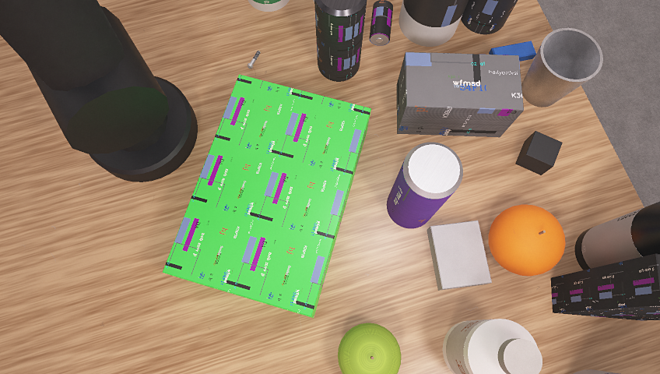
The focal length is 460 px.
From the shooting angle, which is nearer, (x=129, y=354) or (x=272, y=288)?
(x=272, y=288)

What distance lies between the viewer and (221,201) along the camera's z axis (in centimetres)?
47.4

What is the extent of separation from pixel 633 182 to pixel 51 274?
1.570 metres

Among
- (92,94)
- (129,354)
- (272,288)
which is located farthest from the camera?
(129,354)

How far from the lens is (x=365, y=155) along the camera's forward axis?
55.3 centimetres

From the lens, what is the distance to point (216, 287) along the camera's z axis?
1.473 ft

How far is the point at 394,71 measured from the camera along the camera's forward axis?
0.586 m

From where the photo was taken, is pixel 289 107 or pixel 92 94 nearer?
pixel 92 94

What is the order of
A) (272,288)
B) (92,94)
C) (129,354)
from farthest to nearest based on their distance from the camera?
(129,354), (272,288), (92,94)

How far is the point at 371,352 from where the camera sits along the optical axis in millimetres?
434

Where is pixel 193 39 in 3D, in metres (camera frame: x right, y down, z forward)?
(-0.176, -0.190, 0.600)

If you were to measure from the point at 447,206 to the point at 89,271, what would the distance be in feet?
1.337

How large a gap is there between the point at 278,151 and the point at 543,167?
0.983 feet

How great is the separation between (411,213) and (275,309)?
18.0cm

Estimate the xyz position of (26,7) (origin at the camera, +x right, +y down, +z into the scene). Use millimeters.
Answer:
(-196, -116, 300)

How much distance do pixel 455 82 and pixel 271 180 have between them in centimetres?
22.3

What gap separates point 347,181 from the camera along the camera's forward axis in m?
0.480

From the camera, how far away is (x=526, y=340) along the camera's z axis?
363mm

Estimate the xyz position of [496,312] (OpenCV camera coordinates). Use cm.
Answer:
(17.9, 13.5, 50.0)

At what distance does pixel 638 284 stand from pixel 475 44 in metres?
0.354

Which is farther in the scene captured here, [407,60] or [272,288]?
[407,60]

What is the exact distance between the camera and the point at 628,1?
5.404ft

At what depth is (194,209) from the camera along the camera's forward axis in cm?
47.1
